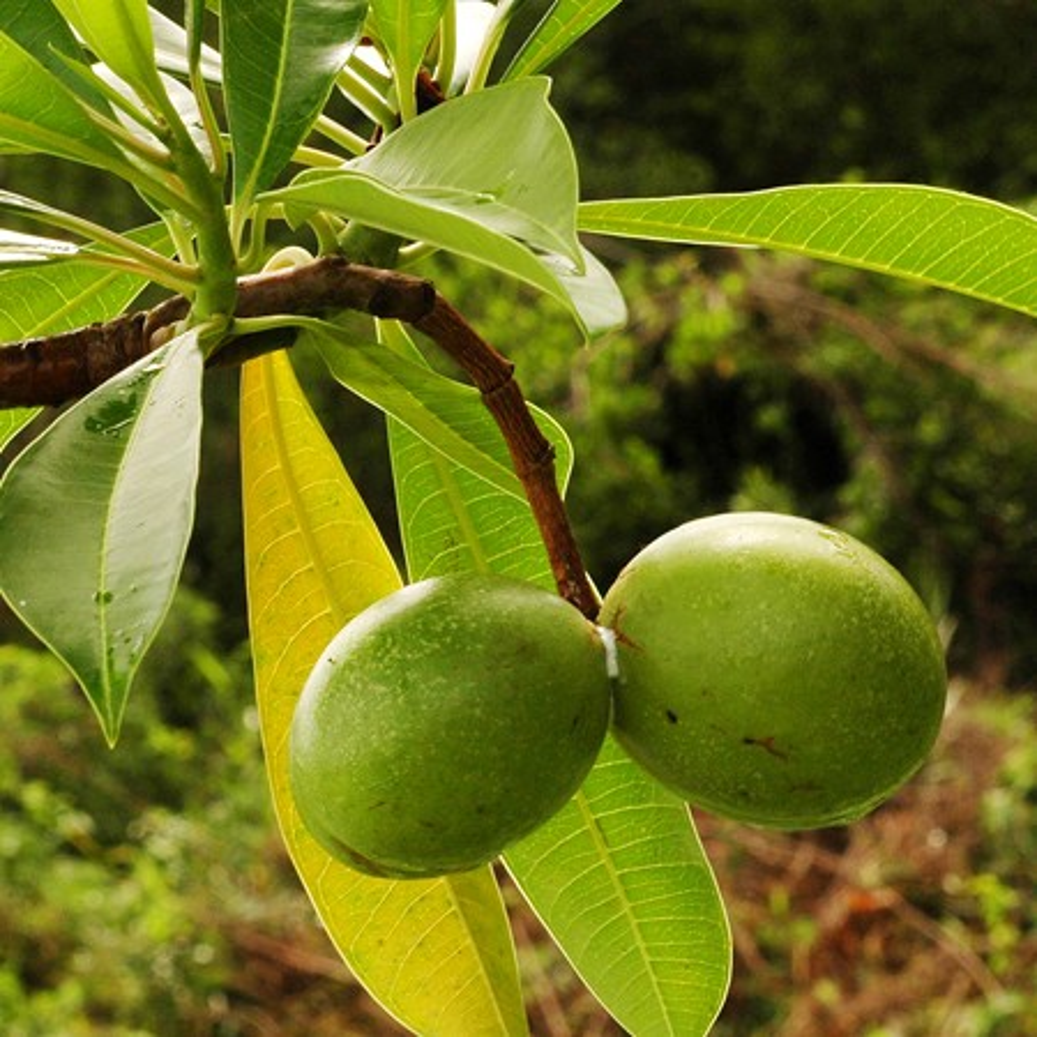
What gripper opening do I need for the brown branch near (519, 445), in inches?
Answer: About 0.3 inches
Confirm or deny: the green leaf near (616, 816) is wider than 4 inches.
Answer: Nope
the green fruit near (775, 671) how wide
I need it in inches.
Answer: About 2.9 inches
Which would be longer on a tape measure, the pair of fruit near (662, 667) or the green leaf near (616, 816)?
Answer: The green leaf
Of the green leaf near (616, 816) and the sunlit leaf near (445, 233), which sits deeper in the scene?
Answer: The green leaf
